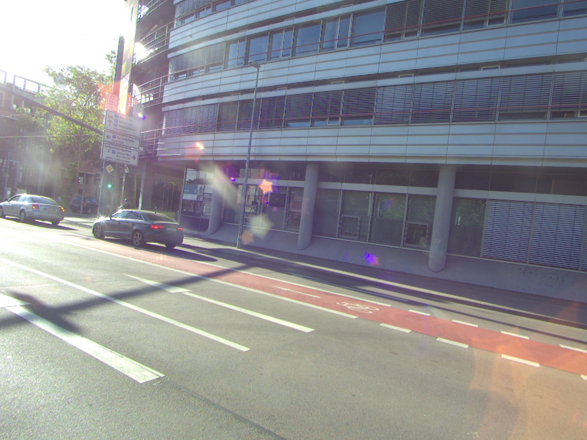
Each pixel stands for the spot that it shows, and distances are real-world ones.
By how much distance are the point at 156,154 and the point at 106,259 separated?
16.9 m

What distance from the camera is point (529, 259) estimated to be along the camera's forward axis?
501 inches

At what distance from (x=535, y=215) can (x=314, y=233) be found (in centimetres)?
894

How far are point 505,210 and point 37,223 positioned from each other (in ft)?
77.4

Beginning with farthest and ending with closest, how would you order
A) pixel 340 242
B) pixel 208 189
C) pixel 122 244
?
pixel 208 189 > pixel 340 242 > pixel 122 244

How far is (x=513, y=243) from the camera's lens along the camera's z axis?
42.6 feet

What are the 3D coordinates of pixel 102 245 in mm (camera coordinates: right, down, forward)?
(-7118, 903, 13659)

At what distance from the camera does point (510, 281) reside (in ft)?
40.8

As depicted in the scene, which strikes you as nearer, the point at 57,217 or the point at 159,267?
the point at 159,267

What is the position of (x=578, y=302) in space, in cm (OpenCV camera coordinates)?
(910, 253, 1130)

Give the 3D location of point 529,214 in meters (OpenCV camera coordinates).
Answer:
(8.45, -0.18, 12.79)

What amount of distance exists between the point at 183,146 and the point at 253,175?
190 inches

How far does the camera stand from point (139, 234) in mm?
14110

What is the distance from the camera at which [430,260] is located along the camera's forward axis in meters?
13.8

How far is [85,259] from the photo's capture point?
387 inches

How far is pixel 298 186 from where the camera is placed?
58.5ft

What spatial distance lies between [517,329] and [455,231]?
6624 millimetres

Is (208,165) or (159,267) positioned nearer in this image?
(159,267)

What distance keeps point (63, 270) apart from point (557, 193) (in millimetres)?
15131

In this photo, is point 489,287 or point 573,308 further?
point 489,287

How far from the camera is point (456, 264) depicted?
44.7 ft

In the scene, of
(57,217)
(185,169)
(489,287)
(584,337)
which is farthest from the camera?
(185,169)

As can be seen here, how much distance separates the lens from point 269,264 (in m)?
14.3
